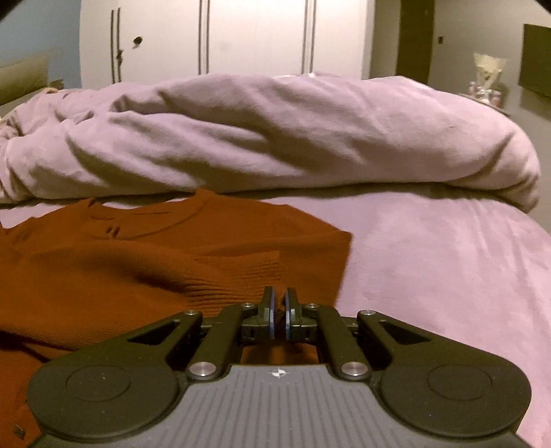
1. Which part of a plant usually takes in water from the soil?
The roots
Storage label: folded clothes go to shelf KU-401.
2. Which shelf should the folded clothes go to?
The folded clothes should go to shelf KU-401.
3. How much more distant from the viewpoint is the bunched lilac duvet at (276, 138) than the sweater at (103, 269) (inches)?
~5.1 inches
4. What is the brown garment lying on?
The brown garment is lying on a bed with pale lilac bedding.
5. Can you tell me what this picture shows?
A partly folded brown garment lies on a bed with bunched pale lilac bedding, with black gripper fingers in the foreground.
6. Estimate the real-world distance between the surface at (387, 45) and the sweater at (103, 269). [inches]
~161.3 inches
